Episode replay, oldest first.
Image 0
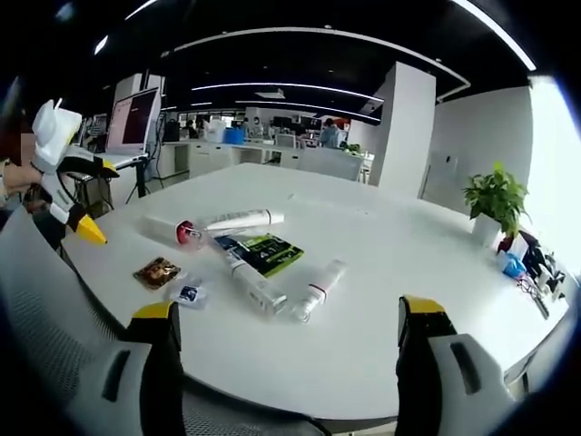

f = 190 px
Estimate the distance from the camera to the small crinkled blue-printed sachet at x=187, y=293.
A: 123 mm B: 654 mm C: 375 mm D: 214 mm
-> D
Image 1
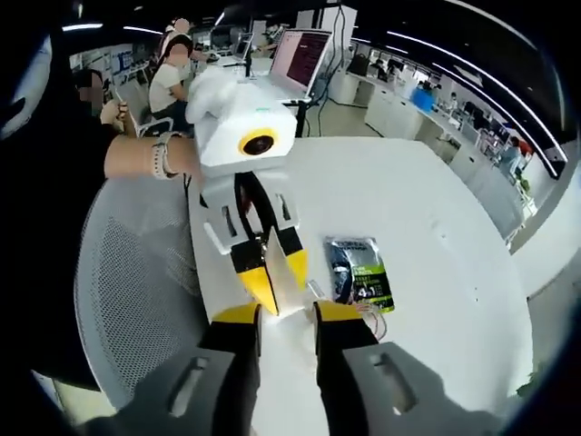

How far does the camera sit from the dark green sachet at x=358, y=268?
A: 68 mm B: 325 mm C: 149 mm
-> B
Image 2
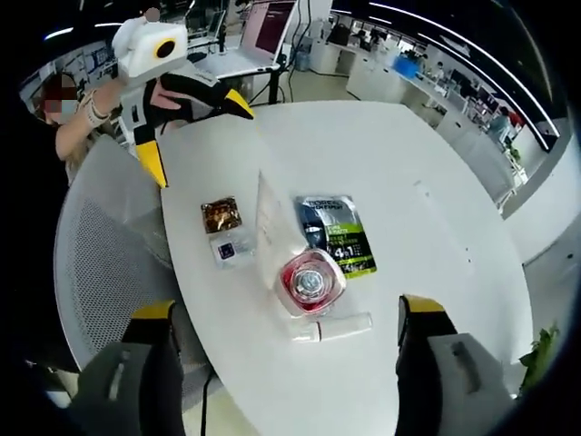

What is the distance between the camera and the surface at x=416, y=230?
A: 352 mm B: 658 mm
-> A
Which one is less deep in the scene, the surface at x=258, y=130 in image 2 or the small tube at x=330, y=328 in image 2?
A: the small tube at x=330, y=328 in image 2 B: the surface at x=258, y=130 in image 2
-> A
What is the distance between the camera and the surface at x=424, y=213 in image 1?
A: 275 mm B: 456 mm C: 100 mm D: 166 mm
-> B
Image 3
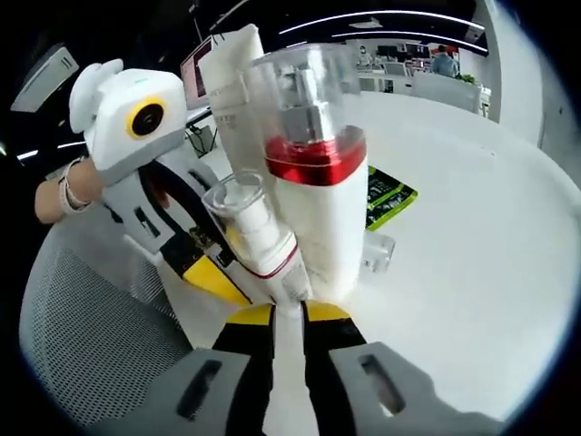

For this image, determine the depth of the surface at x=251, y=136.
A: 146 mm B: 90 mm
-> B
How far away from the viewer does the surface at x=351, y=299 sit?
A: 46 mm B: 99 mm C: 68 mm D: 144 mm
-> D
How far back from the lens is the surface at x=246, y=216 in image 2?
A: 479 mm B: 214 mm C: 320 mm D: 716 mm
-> C
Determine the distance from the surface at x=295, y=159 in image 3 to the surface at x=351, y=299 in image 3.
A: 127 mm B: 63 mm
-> A
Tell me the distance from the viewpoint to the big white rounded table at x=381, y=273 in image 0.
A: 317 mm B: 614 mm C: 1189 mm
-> A
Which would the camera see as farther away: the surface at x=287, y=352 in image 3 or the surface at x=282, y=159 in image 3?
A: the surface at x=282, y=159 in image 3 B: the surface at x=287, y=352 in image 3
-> B
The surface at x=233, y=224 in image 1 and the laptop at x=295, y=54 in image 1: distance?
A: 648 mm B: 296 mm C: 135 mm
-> A
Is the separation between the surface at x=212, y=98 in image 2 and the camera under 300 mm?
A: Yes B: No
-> A
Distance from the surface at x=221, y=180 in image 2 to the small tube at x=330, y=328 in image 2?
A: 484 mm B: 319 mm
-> B
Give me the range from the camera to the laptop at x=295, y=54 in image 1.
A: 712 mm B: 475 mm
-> B
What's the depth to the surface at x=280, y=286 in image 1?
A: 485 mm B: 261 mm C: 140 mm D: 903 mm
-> C
